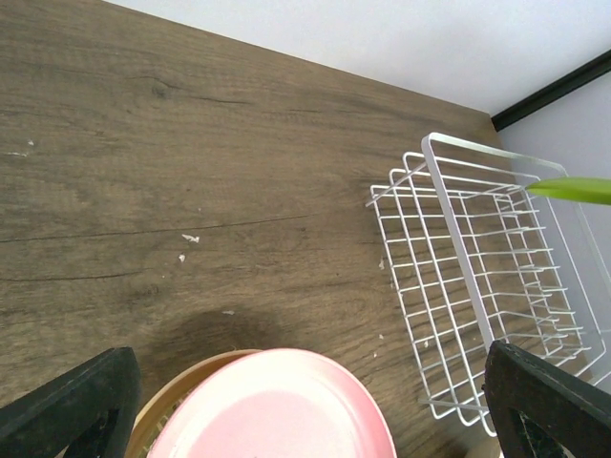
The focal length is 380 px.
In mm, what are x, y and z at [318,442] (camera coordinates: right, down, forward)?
(7, 166, 293)

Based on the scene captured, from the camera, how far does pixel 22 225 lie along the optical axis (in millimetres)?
251

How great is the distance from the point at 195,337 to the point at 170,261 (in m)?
0.06

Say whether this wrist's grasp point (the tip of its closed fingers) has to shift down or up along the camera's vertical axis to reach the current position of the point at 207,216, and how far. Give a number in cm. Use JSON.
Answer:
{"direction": "up", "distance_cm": 4.9}

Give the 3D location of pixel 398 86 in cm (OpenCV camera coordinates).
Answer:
(15.0, -24.4, 62.4)

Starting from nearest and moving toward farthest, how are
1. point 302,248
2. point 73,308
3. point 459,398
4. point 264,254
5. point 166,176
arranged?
point 73,308 < point 166,176 < point 264,254 < point 302,248 < point 459,398

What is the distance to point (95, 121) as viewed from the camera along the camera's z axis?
0.997 ft

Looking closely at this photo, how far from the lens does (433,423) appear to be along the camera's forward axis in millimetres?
418

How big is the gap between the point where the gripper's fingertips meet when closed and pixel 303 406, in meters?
0.22

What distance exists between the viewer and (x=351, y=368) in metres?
0.38

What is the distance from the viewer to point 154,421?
0.769 ft

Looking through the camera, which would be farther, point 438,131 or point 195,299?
point 438,131

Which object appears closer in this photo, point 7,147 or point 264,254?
point 7,147

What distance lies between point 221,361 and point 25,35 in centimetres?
29.8

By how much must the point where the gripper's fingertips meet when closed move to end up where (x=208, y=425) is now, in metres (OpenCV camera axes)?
(-0.068, 0.095, 0.154)

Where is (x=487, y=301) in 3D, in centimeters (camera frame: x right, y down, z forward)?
(27.1, 10.6, 56.7)

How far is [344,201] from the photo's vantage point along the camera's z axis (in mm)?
451

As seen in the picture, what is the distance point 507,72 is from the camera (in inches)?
26.58

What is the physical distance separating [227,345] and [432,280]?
307 millimetres

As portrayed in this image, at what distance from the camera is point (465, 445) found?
0.44m

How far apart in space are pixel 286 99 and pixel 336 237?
177mm

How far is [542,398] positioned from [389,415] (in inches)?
13.81

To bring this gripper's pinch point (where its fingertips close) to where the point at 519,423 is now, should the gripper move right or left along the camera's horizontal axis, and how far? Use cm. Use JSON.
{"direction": "right", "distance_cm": 4.5}

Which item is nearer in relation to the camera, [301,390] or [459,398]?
[301,390]

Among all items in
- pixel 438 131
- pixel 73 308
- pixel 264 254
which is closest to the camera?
pixel 73 308

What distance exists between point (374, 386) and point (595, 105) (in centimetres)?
72.3

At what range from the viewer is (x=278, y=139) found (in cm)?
42.0
